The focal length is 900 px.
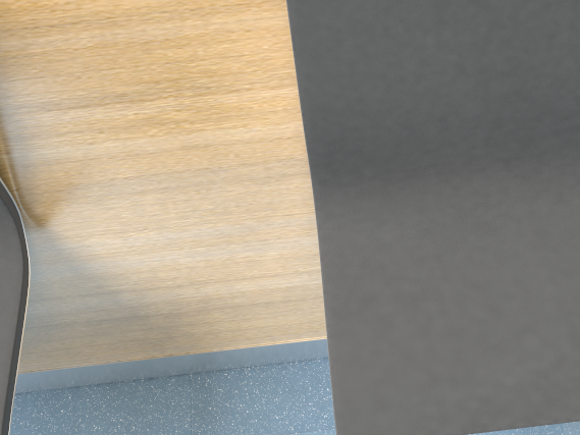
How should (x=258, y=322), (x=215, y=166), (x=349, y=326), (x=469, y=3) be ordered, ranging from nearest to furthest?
(x=469, y=3), (x=349, y=326), (x=215, y=166), (x=258, y=322)

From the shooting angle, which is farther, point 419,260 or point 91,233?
point 91,233

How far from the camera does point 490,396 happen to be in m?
1.28

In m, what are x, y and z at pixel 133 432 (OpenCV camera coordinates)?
(-0.29, 0.40, 1.74)

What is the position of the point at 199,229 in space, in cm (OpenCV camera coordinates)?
(-15, 2, 155)

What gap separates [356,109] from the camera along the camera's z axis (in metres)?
1.31

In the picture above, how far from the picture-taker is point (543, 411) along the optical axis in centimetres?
128

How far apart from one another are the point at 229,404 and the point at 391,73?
2.55 feet

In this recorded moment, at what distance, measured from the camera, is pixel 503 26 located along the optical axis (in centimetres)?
123

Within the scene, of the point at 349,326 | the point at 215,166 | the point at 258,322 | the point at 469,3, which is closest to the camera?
the point at 469,3

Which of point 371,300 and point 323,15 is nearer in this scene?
point 323,15

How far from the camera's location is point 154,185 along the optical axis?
148cm

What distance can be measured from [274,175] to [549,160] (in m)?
0.45

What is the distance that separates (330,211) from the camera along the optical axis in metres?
1.47

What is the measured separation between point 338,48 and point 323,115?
4.4 inches

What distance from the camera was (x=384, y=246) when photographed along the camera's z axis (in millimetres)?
1444

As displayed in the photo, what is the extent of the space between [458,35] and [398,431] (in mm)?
569

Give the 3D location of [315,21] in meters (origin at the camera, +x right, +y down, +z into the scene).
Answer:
(0.03, -0.26, 1.22)

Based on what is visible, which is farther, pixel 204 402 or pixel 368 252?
pixel 204 402

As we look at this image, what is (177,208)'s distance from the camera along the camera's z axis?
151cm

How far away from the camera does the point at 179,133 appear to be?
1.42 metres

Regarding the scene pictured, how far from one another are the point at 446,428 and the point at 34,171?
2.46 feet

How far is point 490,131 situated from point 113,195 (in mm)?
612
